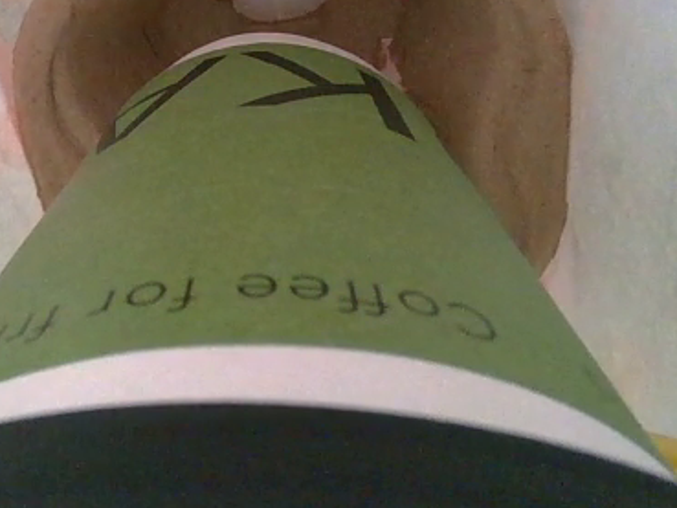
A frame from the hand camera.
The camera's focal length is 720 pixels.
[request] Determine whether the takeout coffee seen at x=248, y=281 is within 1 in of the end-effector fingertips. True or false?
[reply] false
